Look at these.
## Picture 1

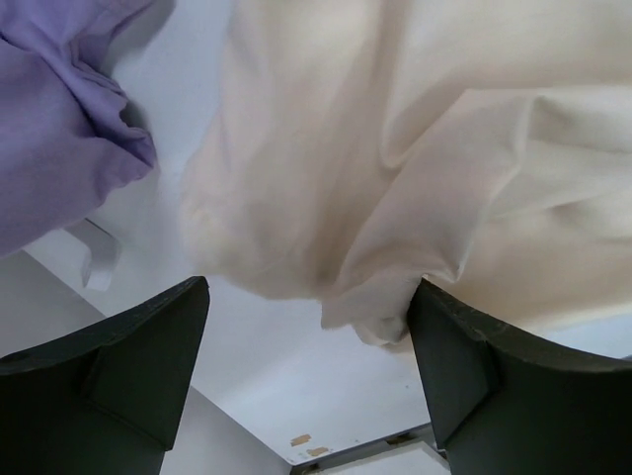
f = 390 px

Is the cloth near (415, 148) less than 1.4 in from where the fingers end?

No

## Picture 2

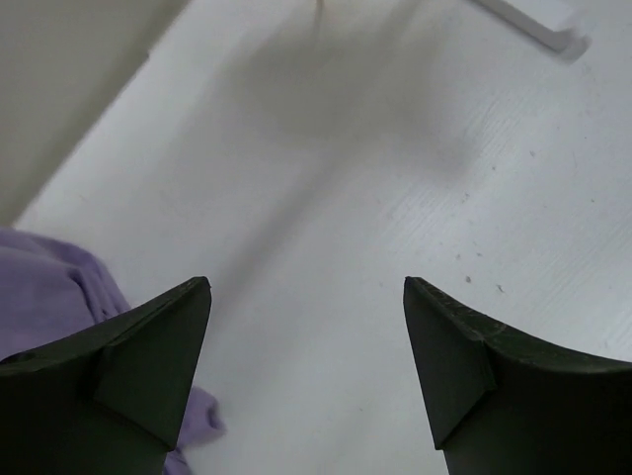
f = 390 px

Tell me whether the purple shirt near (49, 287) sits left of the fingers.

Yes

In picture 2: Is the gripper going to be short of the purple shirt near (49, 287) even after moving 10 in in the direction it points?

No

